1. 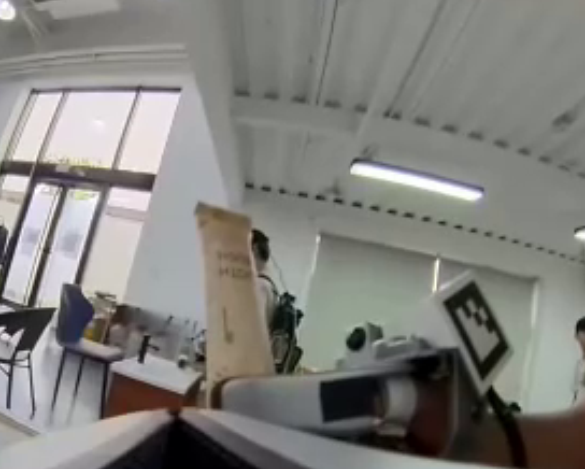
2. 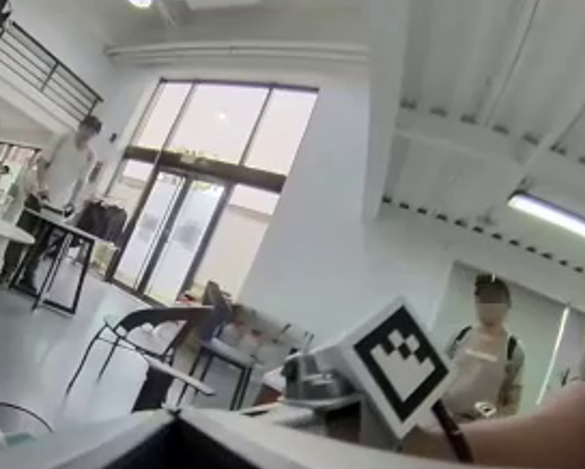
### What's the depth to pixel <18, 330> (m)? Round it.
1.4 m

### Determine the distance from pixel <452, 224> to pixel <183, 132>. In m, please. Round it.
4.1 m

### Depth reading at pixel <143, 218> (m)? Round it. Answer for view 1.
4.1 m

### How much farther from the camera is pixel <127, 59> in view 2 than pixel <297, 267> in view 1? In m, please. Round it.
1.3 m

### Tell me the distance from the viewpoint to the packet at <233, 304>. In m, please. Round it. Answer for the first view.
0.2 m

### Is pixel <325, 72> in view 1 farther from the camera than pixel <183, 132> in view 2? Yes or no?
No

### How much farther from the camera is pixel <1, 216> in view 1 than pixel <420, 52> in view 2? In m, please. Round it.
1.8 m

